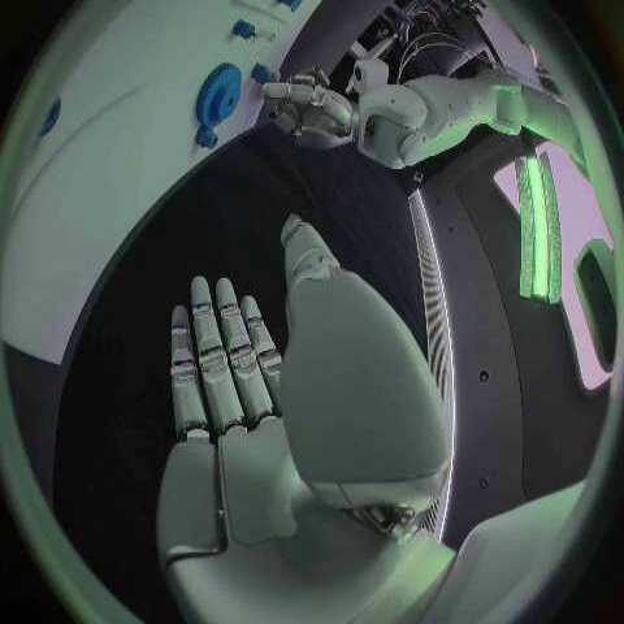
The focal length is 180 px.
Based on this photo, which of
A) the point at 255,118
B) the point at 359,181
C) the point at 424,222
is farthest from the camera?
the point at 424,222

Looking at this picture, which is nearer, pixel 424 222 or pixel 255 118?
pixel 255 118

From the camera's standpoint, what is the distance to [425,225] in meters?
1.88

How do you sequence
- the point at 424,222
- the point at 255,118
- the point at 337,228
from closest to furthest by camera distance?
the point at 255,118 → the point at 337,228 → the point at 424,222

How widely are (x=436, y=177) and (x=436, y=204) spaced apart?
53.8cm

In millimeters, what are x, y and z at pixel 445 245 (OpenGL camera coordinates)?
(1555, 602, -1573)

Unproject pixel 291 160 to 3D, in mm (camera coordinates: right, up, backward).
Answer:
(-85, 662, -827)

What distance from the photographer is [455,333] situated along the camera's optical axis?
120.9 centimetres

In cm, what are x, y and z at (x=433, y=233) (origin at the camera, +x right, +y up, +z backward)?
(155.2, 77.2, -175.8)

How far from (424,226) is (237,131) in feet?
7.95

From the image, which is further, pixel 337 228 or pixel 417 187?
pixel 417 187

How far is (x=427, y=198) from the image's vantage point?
200.3cm

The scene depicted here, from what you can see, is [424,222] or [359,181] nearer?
[359,181]

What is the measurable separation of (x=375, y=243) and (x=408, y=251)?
71.0cm

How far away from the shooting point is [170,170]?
0.441 ft

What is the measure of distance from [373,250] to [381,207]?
57.8 cm

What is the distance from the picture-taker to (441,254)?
158.9 cm

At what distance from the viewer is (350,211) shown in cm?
104.6

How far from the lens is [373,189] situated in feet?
4.68

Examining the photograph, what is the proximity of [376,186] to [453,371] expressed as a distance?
1519mm

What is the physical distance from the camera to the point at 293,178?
0.79 meters

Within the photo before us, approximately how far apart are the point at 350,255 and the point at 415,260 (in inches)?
46.72

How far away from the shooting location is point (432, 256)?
165.6 centimetres
